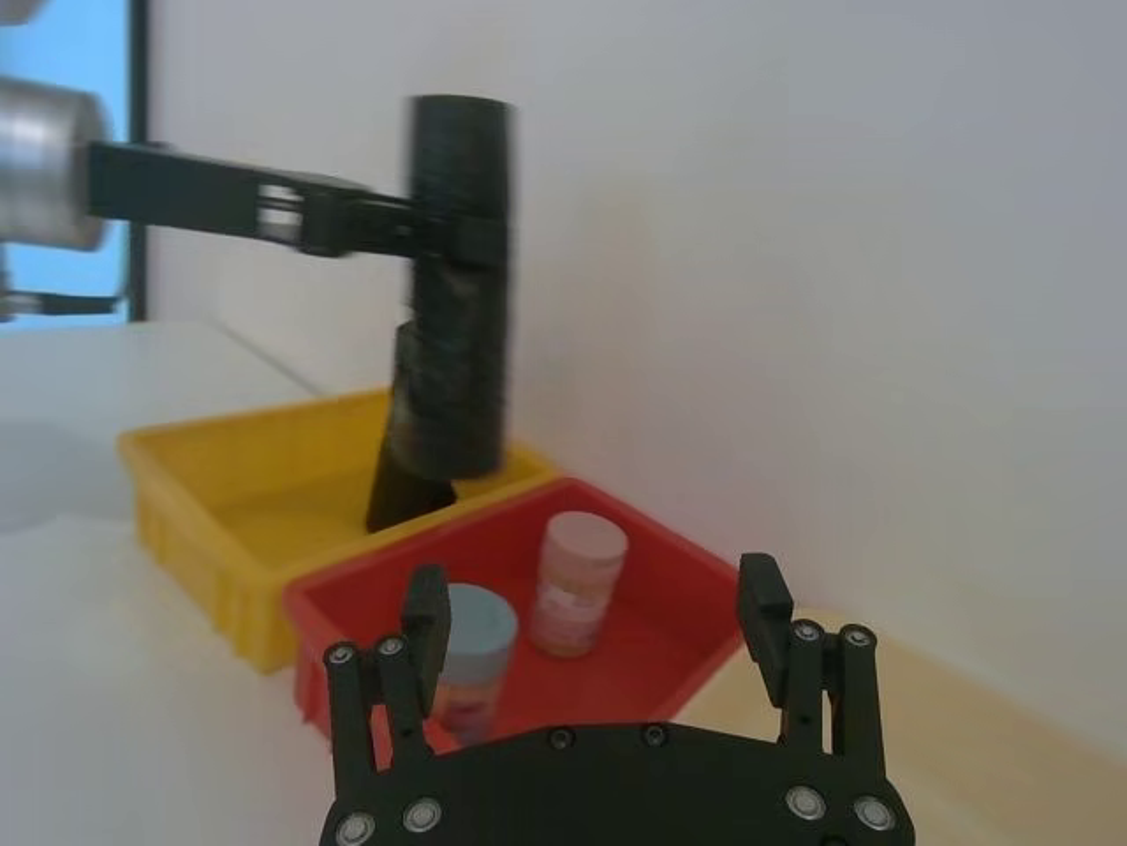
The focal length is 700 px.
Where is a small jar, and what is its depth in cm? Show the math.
Location: (585, 545)
Endpoints: (557, 654), (592, 514)
Size in pixels = sqrt((592 - 557)^2 + (654 - 514)^2) = 144 px
Real size ≈ 9.0 cm
Depth = focal length * real size / size in pixels = 700 * 9.0 / 144 = 43.8 cm
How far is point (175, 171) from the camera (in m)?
0.244
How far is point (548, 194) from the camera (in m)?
0.502
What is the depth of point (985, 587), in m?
0.380
